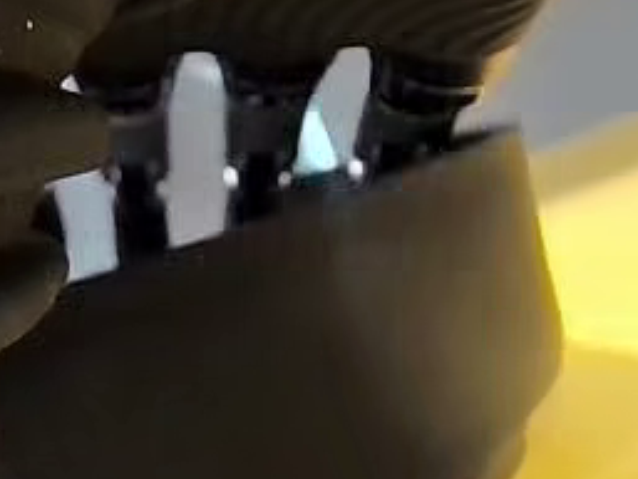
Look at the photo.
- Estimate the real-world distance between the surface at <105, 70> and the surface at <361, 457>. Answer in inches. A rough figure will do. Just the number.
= 3
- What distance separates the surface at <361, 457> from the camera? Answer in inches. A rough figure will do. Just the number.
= 5
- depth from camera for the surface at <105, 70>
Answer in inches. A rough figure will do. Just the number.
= 5
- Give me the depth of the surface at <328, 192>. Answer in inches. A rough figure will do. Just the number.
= 5
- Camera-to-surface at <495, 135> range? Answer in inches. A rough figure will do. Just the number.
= 6
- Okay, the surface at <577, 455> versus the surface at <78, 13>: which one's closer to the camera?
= surface at <78, 13>
